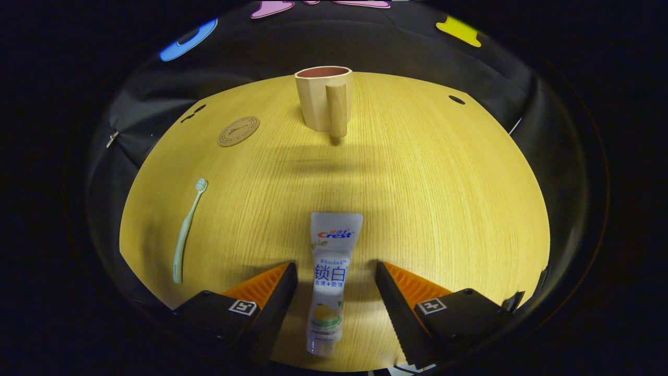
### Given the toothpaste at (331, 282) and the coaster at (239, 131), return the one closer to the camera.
The toothpaste

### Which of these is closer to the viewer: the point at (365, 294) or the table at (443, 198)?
The point at (365, 294)

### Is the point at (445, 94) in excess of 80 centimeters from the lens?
No

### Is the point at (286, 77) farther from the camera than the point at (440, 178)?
Yes

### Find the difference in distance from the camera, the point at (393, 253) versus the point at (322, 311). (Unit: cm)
About 4.2 centimeters

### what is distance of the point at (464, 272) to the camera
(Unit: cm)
About 12.9 centimeters

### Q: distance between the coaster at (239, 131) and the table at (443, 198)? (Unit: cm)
About 36.2 centimeters

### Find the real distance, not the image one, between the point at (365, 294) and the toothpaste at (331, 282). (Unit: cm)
About 4.1 centimeters

